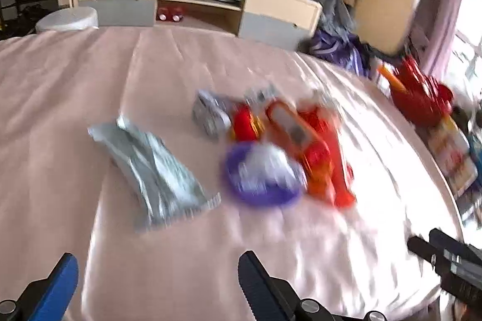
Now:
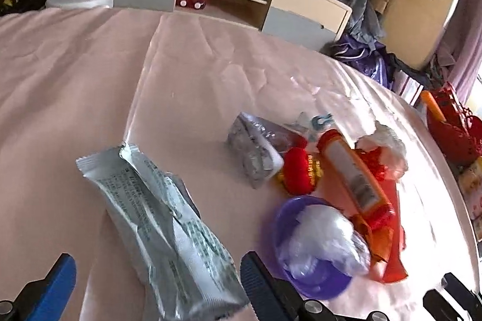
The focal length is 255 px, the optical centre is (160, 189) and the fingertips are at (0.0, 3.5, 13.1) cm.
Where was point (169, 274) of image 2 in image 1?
[154, 188]
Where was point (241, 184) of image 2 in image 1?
[203, 140]
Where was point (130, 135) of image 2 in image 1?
[123, 114]
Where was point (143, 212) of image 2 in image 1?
[134, 154]
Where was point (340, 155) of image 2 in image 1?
[281, 115]
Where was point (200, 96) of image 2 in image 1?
[173, 87]
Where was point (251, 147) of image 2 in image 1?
[207, 114]
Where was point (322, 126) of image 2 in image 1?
[268, 98]
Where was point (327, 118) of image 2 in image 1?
[272, 92]
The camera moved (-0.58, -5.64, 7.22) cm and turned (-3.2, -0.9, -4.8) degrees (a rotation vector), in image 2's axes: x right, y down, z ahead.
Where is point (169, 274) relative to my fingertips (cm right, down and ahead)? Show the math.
Same point in image 1: (154, 188)
Lens distortion: small
Without the rotation = (154, 188) rotated by (3.2, 0.9, 4.8) degrees = (159, 173)
Parallax in y = 173 − 274 = -101 px
Pixels from centre = 173 − 189 = -16 px
Depth = (focal length × move down − pixels from centre × move ahead) / parallax = (255 × (-5.64) − (-16) × 7.22) / (-101) = (-1438.2 − (-115.52)) / (-101) = -1322.68 / (-101) = 13.1 cm
Right of the camera ≈ 0.5 cm
Down from the camera ≈ 4.6 cm
From the fingertips = (right, down, depth) − fingertips = (0.5, 4.6, 13.1) − (0.0, 3.5, 13.1) = (0.5, 1.1, 0.0) cm
Is that point where the fingertips would close? maybe
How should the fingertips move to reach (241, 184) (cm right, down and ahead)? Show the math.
Same point in image 1: (203, 140)
Lens distortion: small
Without the rotation = (203, 140) rotated by (3.2, 0.9, 4.8) degrees = (212, 129)
Parallax in y = 129 − 184 = -55 px
Pixels from centre = 129 − 189 = -60 px
Depth = (focal length × move down − pixels from centre × move ahead) / parallax = (255 × (-5.64) − (-60) × 7.22) / (-55) = (-1438.2 − (-433.2)) / (-55) = -1005 / (-55) = 18.3 cm
Right of the camera ≈ 6.0 cm
Down from the camera ≈ -0.4 cm
From the fingertips = (right, down, depth) − fingertips = (6.0, -0.4, 18.3) − (0.0, 3.5, 13.1) = (6.0, -3.9, 5.2) cm
Is that point where the fingertips would close? no
